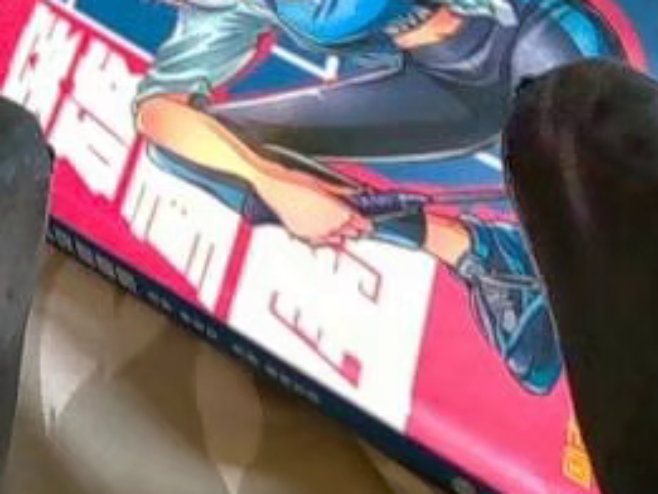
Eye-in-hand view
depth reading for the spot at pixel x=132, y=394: 225 millimetres
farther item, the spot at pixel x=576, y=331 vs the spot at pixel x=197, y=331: The spot at pixel x=197, y=331
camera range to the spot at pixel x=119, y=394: 226 millimetres
